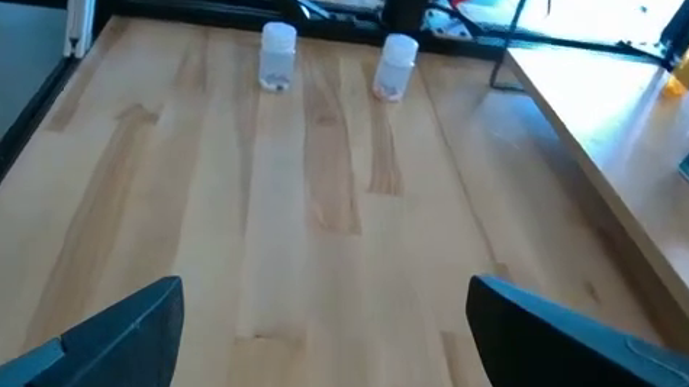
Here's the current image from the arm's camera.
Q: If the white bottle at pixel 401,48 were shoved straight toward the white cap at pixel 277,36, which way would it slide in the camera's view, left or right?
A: Left
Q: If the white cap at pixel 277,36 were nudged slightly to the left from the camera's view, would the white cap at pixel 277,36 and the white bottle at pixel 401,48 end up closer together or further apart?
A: Further apart
